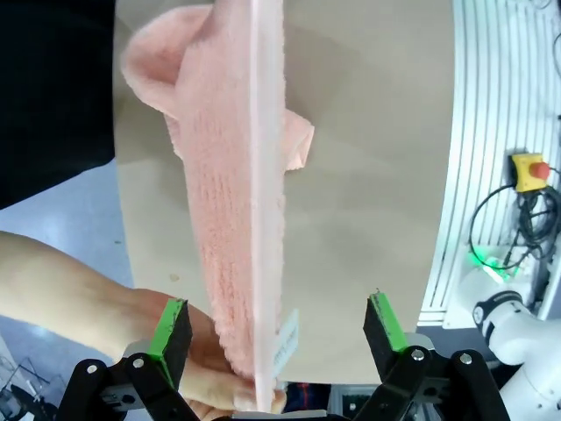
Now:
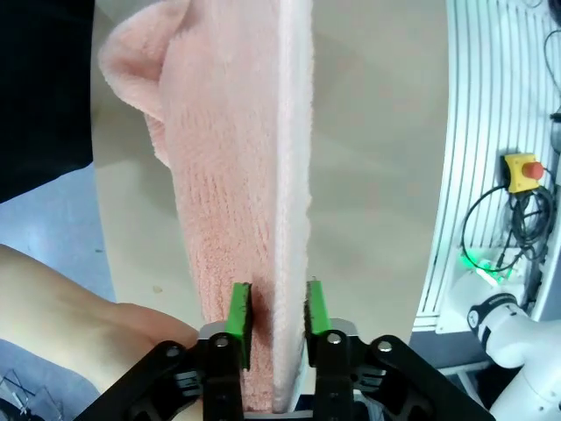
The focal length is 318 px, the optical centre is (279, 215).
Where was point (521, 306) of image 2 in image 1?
[528, 305]
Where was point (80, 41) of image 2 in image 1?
[101, 45]
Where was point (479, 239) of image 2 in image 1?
[486, 236]
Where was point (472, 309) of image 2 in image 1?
[478, 305]
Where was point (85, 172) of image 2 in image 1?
[107, 167]
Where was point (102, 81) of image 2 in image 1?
[124, 83]
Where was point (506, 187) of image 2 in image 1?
[513, 186]
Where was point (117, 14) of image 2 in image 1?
[136, 20]
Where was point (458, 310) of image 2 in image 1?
[465, 306]
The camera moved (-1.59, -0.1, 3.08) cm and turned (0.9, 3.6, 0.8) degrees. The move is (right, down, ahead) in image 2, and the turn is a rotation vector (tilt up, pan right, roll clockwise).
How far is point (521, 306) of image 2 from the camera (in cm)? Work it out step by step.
In image 1: (528, 305)
Lens distortion: too large to triangulate
Estimated depth ≈ 68.6 cm
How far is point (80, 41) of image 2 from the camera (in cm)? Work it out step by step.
In image 1: (101, 45)
Lens distortion: too large to triangulate
Estimated depth ≈ 40.7 cm
